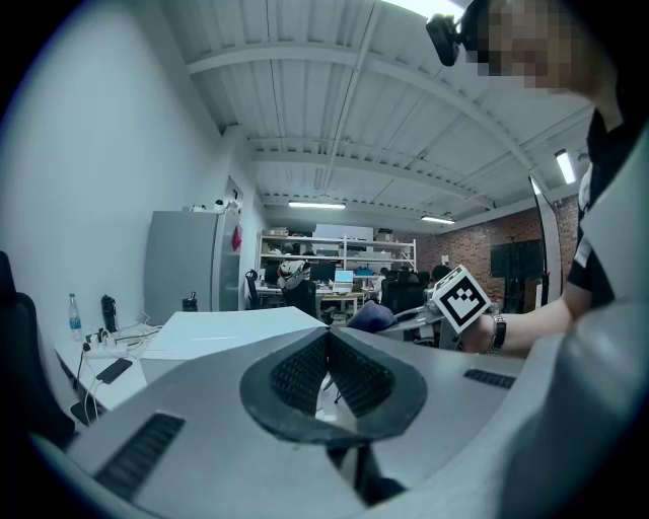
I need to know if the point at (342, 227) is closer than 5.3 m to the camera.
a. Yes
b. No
a.

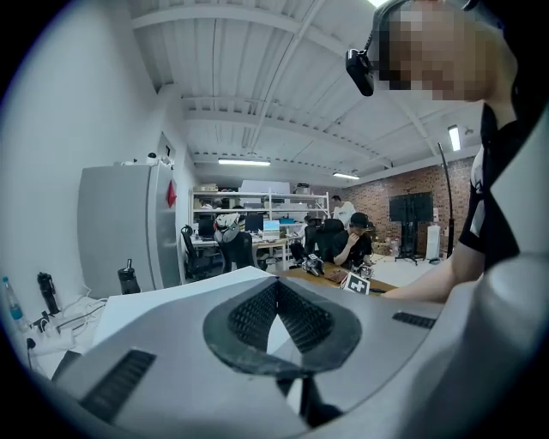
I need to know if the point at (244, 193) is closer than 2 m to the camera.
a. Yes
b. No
b.

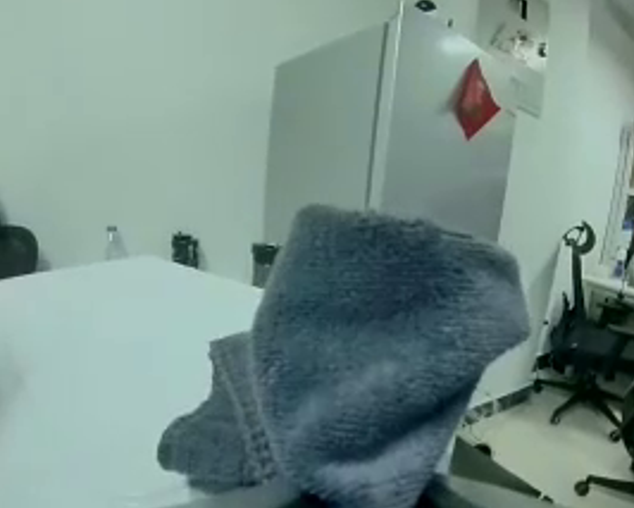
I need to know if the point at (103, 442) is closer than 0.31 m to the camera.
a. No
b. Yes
b.

